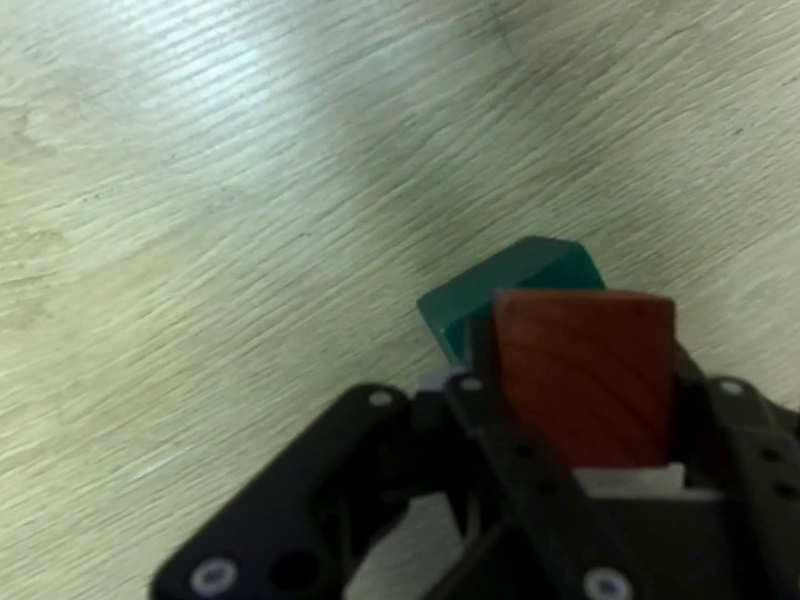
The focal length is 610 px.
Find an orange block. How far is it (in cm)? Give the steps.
Pixel: (588, 380)
Edges: (585, 291), (585, 467)
Size in the image = 467 - 291 = 176 px
True size ≈ 4.0 cm
Distance = focal length · true size / size in the image = 610 · 4.0 / 176 = 13.9 cm
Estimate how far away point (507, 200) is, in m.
0.22
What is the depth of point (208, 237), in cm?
20.4
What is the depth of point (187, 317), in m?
0.21
